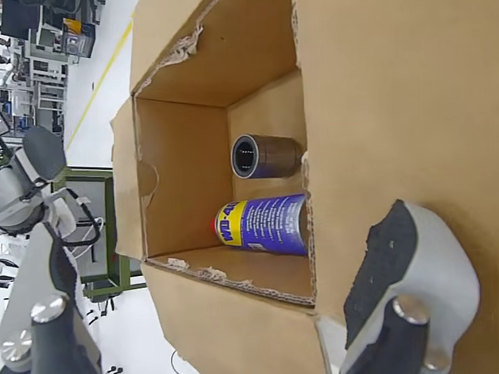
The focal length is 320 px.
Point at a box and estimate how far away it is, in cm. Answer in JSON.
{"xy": [394, 22], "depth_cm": 13.3}
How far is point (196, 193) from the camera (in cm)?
46.5
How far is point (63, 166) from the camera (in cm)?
32.4
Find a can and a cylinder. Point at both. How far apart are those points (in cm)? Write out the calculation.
Can: at (274, 225), depth ≈ 33.1 cm
Cylinder: at (256, 155), depth ≈ 34.1 cm
Gap in the image plane ≈ 7.7 cm
Depth gap = 34.1 - 33.1 = 1.0 cm
Straight-line distance = √(gap in the image plane² + depth gap²) = √(7.7² + 1.0²) = 7.8 cm
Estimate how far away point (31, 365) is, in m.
0.070
